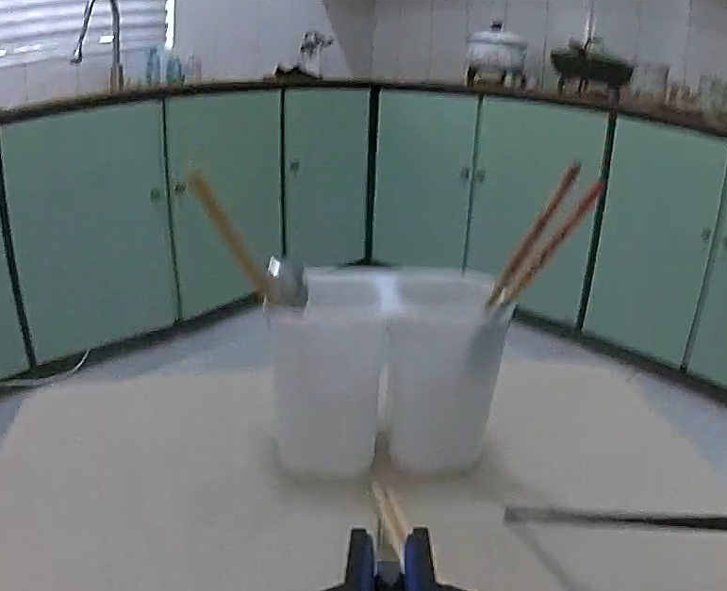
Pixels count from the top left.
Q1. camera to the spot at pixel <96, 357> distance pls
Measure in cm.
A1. Close to 165.2 centimetres.

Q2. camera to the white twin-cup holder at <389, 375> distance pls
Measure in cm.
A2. Close to 37.0 centimetres.

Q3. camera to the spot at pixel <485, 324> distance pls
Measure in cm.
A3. Close to 34.3 centimetres.

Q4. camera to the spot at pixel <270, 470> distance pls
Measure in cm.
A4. Close to 38.5 centimetres.

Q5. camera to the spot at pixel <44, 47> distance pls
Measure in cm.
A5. Close to 170.0 centimetres.

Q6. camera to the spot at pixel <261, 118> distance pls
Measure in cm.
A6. Close to 181.9 centimetres.

